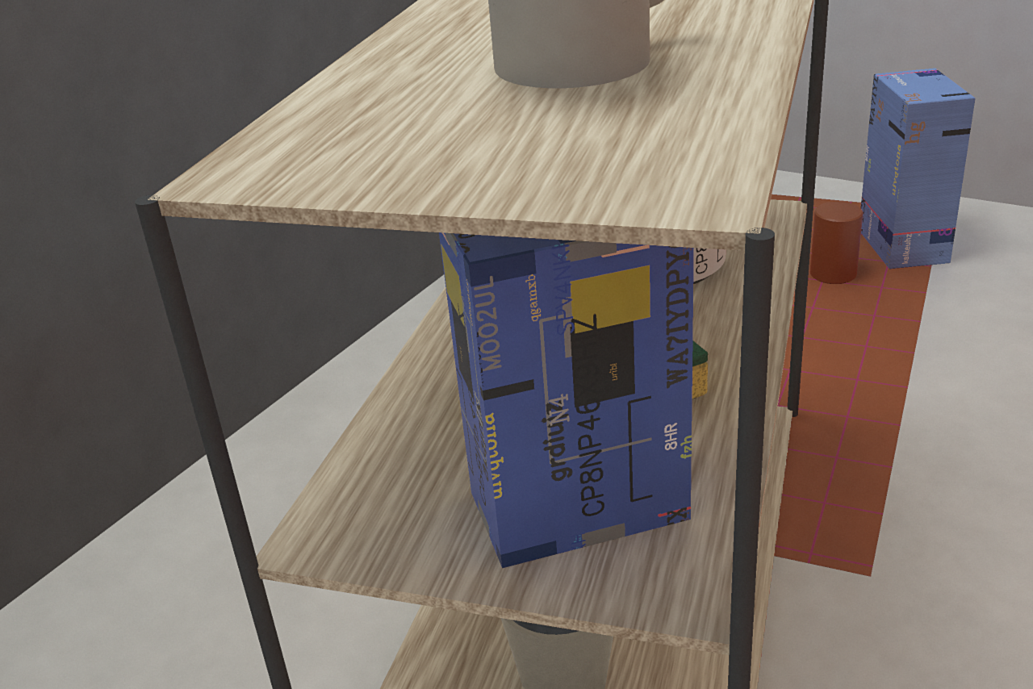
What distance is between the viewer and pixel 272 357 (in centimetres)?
134.6

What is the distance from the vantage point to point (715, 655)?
2.249 ft

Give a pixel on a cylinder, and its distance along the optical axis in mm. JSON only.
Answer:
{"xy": [836, 242], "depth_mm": 1068}

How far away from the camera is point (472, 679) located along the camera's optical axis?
0.684 metres

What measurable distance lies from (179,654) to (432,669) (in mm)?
178

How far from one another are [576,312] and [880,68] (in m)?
1.130

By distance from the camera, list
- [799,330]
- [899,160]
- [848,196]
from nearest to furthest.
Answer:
[799,330] < [899,160] < [848,196]

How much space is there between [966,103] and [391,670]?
748 millimetres

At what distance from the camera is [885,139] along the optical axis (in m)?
1.085

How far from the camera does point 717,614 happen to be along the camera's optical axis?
46.2 cm

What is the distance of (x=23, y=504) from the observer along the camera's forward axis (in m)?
1.078

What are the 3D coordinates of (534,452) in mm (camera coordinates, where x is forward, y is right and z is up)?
(467, 8, -47)

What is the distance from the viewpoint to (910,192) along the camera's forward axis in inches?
42.00

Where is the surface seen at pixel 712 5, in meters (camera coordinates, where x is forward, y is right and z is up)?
(0.588, 0.107, 0.186)

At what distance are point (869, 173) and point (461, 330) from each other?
80.3cm

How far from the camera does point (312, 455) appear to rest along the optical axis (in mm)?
912

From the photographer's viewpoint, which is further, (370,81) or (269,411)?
(269,411)

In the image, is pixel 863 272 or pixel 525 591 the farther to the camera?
pixel 863 272
